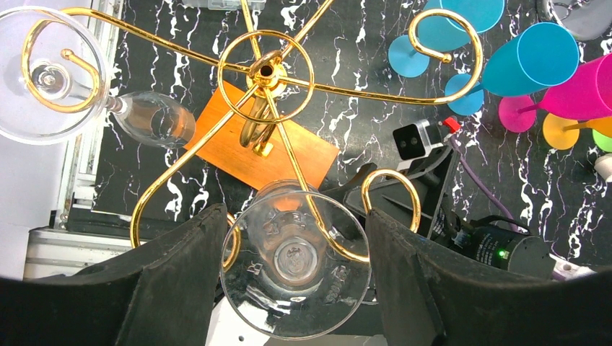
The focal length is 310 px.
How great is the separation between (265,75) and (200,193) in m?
0.343

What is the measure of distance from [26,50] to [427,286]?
0.214m

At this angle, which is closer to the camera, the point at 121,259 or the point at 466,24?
the point at 121,259

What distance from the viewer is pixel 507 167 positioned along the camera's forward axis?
55.2 cm

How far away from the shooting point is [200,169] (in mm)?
486

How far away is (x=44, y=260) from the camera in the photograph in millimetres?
456

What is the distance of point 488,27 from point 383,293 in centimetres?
39.8

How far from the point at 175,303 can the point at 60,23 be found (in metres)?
0.163

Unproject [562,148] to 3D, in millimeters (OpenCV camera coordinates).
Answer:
(482, -50, 566)

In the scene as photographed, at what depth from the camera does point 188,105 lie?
0.486 meters

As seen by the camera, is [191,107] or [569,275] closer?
[569,275]

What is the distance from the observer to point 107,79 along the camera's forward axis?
16.2 cm

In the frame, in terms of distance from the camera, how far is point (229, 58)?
0.495 meters

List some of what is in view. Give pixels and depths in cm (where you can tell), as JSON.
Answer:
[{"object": "clear wine glass", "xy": [296, 263]}, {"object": "rack", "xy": [265, 68], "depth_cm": 17.9}]

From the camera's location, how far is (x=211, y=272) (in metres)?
0.119

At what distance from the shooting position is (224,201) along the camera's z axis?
0.490 m

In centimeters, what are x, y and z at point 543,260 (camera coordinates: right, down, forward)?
(22.4, 7.8, 28.4)

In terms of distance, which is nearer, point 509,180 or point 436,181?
point 436,181
